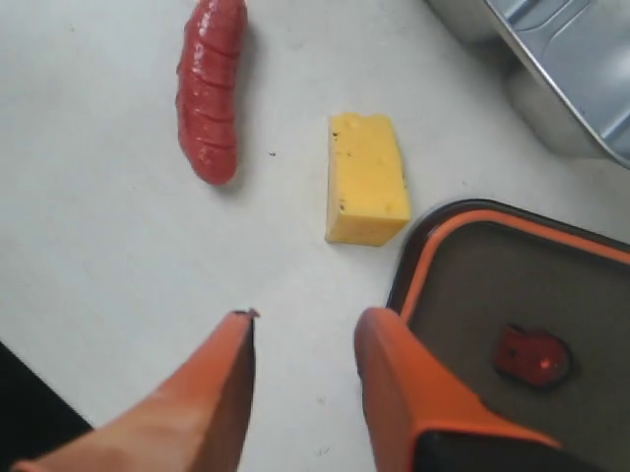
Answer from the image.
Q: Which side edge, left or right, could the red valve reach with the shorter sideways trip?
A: right
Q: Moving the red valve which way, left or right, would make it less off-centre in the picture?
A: left
